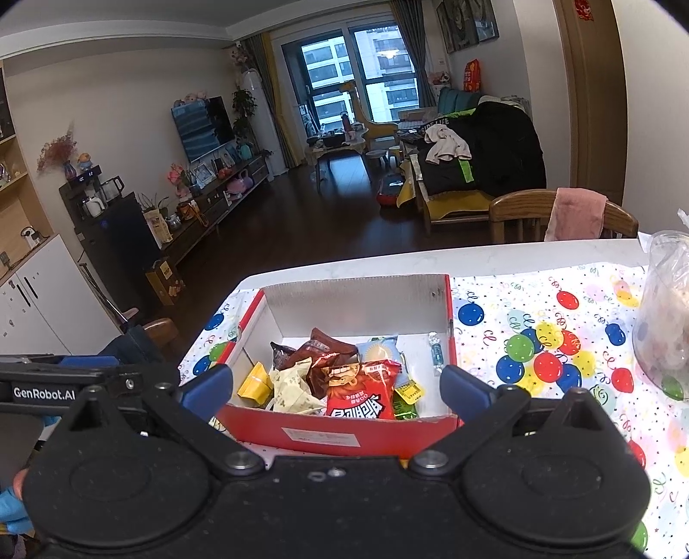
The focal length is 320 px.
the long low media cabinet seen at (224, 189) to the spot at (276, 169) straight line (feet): 4.4
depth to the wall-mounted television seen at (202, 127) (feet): 10.6
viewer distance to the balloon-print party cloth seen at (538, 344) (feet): 1.3
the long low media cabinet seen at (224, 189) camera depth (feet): 11.1
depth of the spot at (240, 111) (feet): 12.7
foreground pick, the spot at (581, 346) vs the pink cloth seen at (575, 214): spot at (581, 346)
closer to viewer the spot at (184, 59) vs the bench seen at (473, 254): bench seen at (473, 254)
